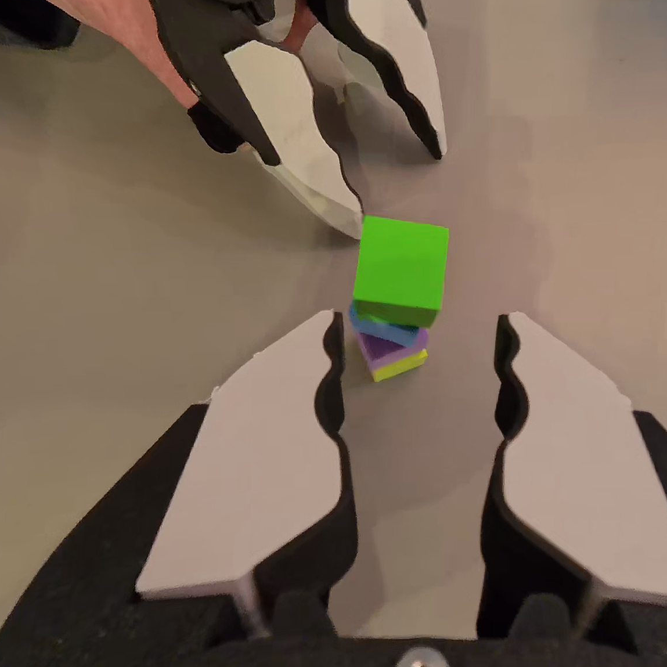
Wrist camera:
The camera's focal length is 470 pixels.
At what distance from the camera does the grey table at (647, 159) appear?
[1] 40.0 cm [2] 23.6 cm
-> 2
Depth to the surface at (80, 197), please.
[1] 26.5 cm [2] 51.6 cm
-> 1
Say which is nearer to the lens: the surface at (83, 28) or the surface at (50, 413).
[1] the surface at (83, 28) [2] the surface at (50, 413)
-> 2
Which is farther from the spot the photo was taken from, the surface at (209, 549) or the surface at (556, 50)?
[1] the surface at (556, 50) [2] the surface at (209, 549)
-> 1
